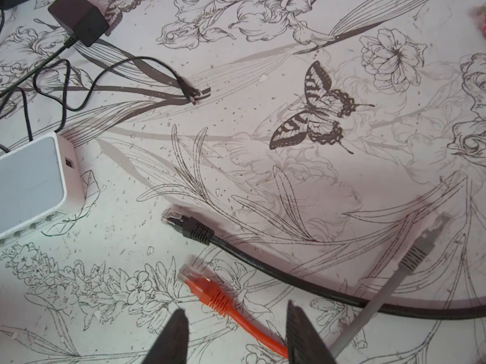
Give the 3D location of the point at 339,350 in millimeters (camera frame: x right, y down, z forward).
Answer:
(63, 103, 176)

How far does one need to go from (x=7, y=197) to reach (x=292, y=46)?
28.0 cm

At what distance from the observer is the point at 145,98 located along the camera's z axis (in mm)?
252

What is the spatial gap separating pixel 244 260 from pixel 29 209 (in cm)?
17.8

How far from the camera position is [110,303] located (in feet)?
0.661

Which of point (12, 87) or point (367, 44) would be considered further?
point (12, 87)

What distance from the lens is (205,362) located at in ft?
0.601

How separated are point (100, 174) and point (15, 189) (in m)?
0.066

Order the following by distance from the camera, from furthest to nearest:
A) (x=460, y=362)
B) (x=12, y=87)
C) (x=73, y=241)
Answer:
(x=12, y=87) → (x=73, y=241) → (x=460, y=362)

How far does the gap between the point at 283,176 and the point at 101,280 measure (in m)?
0.165

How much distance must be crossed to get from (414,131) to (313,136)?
79mm

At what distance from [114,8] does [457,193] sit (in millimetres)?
376

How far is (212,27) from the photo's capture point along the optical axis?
0.880 feet

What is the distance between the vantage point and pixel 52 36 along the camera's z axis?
29.2 centimetres

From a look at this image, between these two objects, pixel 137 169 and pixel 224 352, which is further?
pixel 137 169

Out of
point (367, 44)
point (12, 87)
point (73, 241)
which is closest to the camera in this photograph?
point (73, 241)

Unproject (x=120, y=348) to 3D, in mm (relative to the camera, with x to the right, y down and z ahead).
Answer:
(-89, 114, 192)

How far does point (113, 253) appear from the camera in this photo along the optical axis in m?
0.212

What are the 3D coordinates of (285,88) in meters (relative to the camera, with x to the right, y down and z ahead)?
(0.038, -0.080, 0.238)

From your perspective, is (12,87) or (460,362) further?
(12,87)

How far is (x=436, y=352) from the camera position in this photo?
17.1 cm

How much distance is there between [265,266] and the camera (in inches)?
7.26

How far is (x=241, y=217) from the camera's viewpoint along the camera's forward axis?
0.209m
